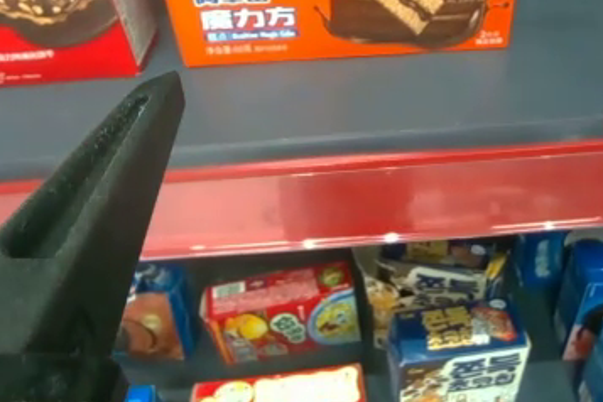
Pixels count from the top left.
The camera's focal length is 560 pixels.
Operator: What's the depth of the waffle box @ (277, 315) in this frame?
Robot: 57.1 cm.
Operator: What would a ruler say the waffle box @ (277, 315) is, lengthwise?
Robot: 15.4 cm.
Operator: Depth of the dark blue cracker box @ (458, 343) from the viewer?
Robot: 44.8 cm.
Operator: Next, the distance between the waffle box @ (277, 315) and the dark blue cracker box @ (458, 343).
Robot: 20.5 cm.
